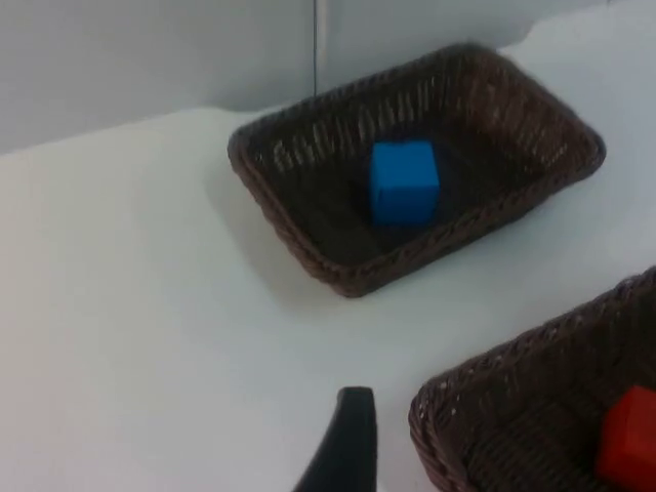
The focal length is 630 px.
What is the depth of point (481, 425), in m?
0.446
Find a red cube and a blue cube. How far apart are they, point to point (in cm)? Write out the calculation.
Red cube: pixel (627, 447), depth ≈ 39.4 cm
Blue cube: pixel (402, 181), depth ≈ 51.5 cm
Difference across the image ≈ 22.0 cm
Depth difference = 51.5 - 39.4 = 12.1 cm
Total distance = √(difference across the image² + depth difference²) = √(22.0² + 12.1²) = 25.1 cm
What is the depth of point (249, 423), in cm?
46.2
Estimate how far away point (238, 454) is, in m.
0.448
